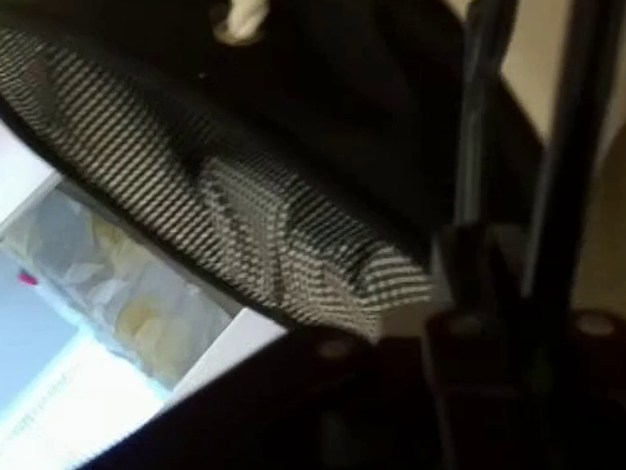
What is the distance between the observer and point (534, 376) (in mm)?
127

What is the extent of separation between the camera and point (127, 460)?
9.9cm

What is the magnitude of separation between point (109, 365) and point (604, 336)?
3.989 metres

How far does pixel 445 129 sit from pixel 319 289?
0.277 meters

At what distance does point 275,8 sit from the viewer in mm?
410

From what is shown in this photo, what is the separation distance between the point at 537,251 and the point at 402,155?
0.896 ft

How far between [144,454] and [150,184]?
64.1 cm

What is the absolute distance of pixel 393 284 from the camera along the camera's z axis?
60.0cm

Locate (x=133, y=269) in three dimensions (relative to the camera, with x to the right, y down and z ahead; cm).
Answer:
(-77.6, 14.8, 393.4)

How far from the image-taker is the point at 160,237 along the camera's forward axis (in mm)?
746

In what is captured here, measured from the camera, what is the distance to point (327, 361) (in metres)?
0.117

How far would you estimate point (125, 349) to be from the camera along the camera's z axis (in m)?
3.947

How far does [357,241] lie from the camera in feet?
2.066

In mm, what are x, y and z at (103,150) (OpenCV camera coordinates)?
(-163, -66, 706)

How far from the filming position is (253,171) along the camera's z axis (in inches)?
28.06

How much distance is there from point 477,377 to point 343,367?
0.056 feet

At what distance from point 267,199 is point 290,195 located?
1.02 inches

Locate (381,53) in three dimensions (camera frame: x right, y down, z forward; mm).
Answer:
(31, -81, 405)
